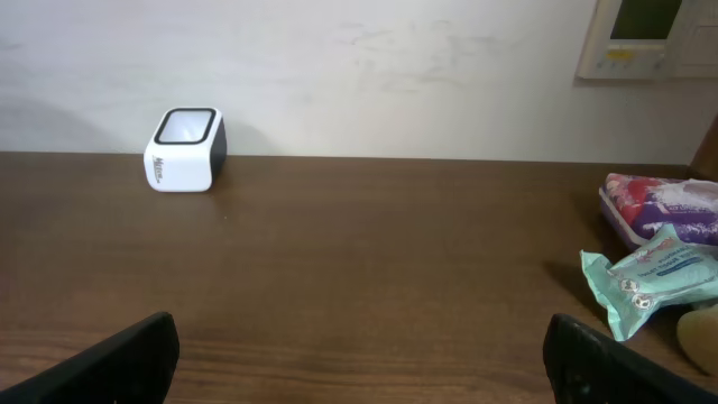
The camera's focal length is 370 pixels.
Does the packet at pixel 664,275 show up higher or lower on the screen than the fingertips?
Higher
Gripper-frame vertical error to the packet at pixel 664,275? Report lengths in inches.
4 in down
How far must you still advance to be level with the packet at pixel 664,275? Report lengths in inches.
7 in
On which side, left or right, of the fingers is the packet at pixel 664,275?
Right
